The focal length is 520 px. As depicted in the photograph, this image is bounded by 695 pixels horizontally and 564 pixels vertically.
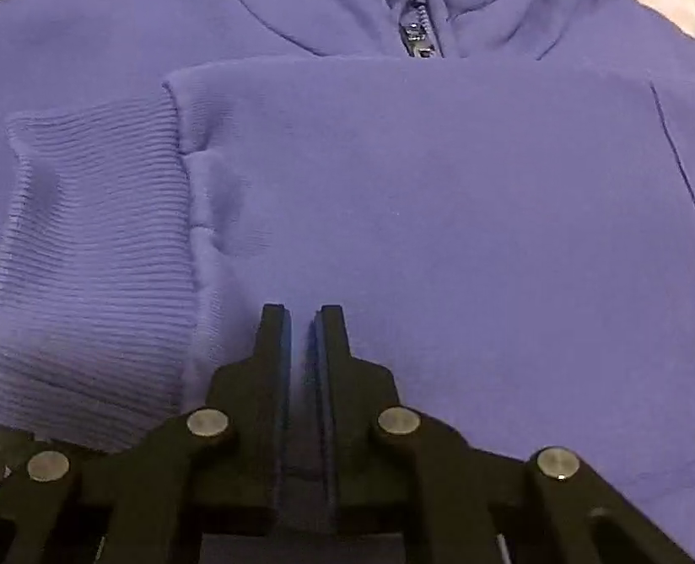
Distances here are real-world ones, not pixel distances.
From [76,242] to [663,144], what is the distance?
0.711 ft

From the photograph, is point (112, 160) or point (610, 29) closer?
point (112, 160)

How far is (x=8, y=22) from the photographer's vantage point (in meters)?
0.142

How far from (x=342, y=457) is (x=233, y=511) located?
0.063ft

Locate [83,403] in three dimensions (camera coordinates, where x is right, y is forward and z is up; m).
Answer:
(-0.062, 0.113, -0.032)

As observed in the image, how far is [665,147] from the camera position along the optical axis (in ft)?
0.604

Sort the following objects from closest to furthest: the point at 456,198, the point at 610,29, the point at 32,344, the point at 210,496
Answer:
1. the point at 210,496
2. the point at 32,344
3. the point at 456,198
4. the point at 610,29

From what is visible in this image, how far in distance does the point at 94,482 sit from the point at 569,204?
156mm

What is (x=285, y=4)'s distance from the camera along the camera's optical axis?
0.183 m

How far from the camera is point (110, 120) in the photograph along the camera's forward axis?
13.9 centimetres

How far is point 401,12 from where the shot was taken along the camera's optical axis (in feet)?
0.644

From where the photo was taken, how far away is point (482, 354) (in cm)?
14.1

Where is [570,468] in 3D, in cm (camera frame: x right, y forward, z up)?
(3.4, 7.2, -3.0)

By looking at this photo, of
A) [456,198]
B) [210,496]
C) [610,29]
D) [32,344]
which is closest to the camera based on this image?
[210,496]

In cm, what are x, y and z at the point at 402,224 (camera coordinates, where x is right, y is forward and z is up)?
(1.6, 15.1, 1.6)

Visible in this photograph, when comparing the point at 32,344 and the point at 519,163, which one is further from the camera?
the point at 519,163

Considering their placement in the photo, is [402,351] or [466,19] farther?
[466,19]

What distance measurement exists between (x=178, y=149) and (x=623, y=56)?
0.704ft

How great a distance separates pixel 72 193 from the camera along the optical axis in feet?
0.424

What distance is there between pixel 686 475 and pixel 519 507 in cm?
12.0

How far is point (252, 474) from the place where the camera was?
0.242 ft

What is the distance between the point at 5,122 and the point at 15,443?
98 mm

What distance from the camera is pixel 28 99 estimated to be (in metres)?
0.140
